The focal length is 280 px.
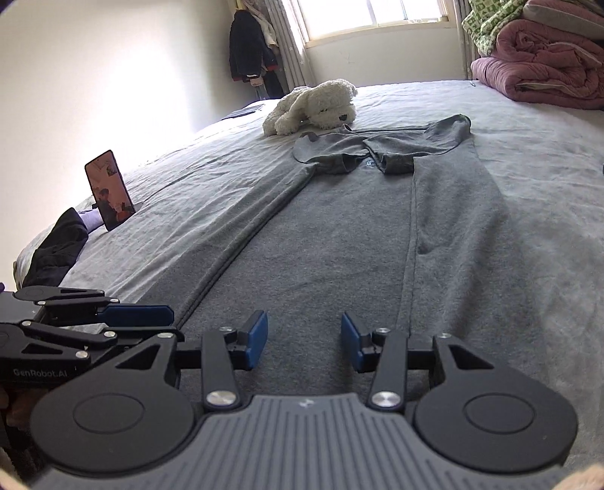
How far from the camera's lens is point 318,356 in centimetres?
15.1

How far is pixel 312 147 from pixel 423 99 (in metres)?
0.570

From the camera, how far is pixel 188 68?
187.5 centimetres

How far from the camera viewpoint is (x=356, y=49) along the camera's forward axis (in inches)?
81.75

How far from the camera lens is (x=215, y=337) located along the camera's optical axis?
92 mm

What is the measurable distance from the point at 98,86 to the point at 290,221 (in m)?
1.984

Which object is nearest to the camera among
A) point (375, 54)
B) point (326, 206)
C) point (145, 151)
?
point (326, 206)

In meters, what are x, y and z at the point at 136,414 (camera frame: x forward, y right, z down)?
(0.044, -0.035, 0.035)

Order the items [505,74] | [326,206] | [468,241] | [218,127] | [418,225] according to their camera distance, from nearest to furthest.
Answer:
1. [468,241]
2. [418,225]
3. [326,206]
4. [505,74]
5. [218,127]

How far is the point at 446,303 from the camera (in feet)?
0.491

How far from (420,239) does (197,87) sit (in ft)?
8.188

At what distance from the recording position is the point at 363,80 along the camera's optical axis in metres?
2.238

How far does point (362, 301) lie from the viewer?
0.586 feet

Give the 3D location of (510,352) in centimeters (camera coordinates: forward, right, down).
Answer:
(11.0, 10.8, 5.4)

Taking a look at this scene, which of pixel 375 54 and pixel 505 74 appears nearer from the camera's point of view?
pixel 505 74

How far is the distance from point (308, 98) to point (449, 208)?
1.668 feet

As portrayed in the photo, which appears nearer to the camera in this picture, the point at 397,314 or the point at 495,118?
the point at 397,314

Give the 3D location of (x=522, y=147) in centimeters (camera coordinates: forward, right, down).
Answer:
(32.1, 34.7, -16.3)

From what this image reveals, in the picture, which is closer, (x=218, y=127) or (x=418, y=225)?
(x=418, y=225)

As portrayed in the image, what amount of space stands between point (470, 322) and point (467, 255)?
0.058 meters

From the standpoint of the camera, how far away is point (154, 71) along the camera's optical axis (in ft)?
5.276

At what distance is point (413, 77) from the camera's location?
6.595ft

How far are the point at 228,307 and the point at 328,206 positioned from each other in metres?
0.152
